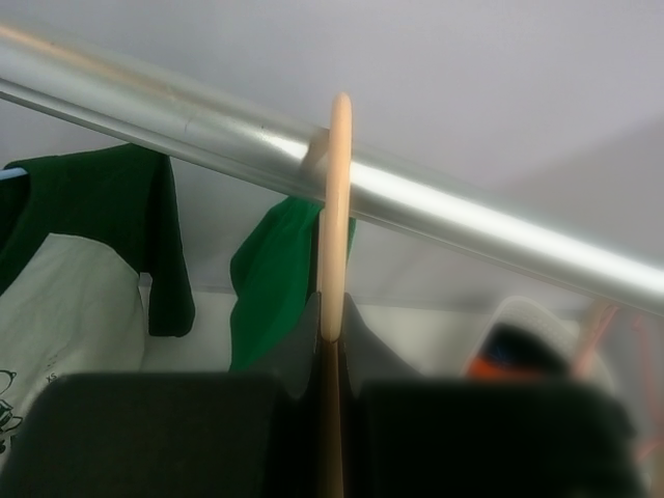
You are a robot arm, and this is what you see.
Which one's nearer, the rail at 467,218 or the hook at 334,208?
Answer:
It's the hook.
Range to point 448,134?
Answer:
Estimated at 43.7 cm.
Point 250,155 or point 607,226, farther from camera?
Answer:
point 607,226
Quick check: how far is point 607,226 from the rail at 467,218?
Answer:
~63.6 cm
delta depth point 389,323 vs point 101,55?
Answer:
It's 61.4 cm farther away.
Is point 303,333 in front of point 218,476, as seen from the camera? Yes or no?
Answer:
No.
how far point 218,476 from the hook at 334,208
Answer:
Roughly 8.0 cm in a straight line.
